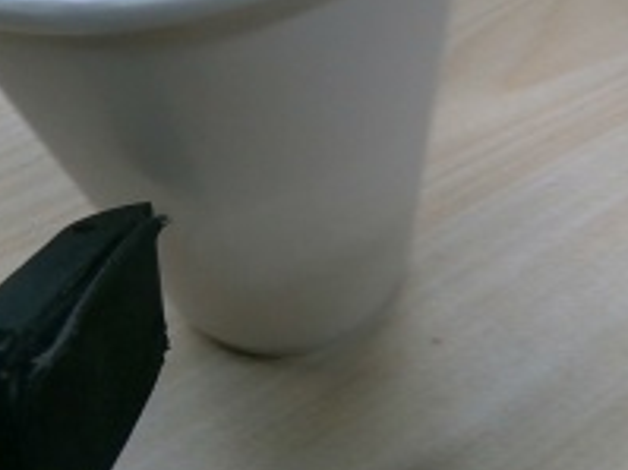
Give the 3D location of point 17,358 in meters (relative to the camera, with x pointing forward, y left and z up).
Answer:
(0.066, 0.027, -0.011)

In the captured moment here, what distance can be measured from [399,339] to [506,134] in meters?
0.071

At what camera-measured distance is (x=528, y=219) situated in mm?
172

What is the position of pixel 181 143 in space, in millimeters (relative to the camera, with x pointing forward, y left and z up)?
(95, 18, 13)

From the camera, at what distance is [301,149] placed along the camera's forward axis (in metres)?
0.100

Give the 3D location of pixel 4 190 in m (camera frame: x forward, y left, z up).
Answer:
(0.196, 0.085, 0.013)

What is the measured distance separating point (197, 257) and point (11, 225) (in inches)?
3.49

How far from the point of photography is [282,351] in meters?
0.155

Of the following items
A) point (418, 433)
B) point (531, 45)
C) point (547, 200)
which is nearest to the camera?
point (418, 433)

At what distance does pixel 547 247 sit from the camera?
16.6cm

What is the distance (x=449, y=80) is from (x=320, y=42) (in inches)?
5.07

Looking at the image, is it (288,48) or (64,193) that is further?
(64,193)

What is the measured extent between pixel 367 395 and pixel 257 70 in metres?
0.087

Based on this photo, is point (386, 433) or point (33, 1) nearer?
point (33, 1)

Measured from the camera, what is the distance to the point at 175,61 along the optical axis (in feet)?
0.266

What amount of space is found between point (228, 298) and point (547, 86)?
0.400 feet

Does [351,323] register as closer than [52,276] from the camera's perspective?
No

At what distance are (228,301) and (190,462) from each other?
0.036 metres

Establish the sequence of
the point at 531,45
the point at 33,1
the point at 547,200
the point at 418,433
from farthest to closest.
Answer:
the point at 531,45 > the point at 547,200 > the point at 418,433 > the point at 33,1

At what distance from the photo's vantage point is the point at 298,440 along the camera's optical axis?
14.5 centimetres

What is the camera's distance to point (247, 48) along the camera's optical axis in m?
0.081

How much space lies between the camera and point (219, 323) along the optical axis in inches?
5.81

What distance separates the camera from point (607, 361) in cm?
14.7
